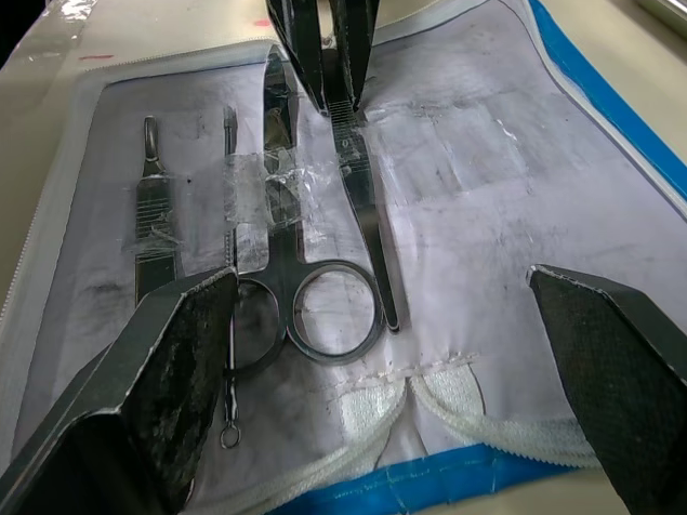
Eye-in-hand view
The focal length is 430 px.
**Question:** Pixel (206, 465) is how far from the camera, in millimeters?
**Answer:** 80mm.

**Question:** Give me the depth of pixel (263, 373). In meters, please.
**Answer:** 0.093m.

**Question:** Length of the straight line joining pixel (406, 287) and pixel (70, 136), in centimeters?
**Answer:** 12.8cm.

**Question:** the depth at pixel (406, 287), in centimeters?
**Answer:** 10.2cm.

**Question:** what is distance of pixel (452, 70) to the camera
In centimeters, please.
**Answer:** 14.9cm.

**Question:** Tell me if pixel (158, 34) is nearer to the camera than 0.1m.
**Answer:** No.

